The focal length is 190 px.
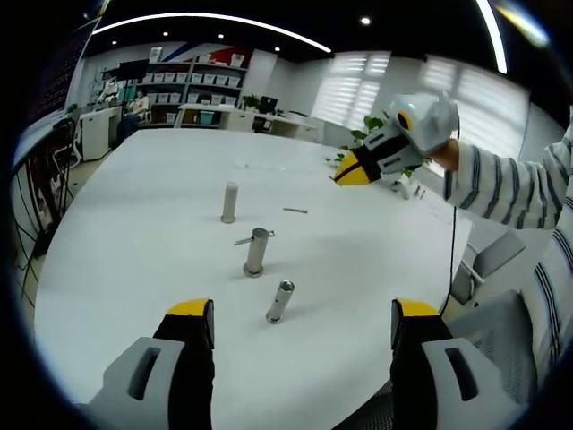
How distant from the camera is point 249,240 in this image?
0.201m

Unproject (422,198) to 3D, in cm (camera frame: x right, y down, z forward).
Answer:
(78.0, -13.0, 102.3)

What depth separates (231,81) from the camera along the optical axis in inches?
147.33

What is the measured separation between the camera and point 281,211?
0.384 metres

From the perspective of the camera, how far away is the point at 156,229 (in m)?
0.232

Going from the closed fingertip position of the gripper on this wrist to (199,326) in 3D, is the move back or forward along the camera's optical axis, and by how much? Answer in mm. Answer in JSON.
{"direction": "back", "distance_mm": 44}

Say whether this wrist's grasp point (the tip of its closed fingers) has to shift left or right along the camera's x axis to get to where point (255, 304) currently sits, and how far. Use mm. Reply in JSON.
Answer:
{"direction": "left", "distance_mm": 54}

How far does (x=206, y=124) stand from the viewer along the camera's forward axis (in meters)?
3.947

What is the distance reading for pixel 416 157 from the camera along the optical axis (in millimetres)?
210

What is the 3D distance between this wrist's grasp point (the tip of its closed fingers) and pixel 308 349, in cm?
9.8

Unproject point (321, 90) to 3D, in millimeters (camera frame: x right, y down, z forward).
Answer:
(504, -2897, 3577)

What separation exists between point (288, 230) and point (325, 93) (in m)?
4.243

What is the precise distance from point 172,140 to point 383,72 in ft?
11.028

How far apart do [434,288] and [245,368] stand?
15.21 inches

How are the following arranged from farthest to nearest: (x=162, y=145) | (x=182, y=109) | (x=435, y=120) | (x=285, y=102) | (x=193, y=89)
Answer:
(x=285, y=102), (x=193, y=89), (x=182, y=109), (x=162, y=145), (x=435, y=120)

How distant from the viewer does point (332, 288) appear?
253 mm

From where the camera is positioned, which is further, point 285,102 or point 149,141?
point 285,102

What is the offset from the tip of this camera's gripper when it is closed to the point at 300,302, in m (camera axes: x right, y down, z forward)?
(-0.003, 0.046, 0.106)

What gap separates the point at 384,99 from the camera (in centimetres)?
238.8

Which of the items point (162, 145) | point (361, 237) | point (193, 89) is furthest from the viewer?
point (193, 89)

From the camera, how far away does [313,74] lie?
12.329 ft

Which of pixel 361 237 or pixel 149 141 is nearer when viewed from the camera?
pixel 361 237

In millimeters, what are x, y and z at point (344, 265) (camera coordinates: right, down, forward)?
(74, 78, 303)

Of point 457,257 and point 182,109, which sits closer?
point 457,257

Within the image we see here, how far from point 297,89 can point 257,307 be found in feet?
17.970

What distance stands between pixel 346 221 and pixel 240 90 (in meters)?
5.199

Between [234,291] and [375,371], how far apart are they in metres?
0.197
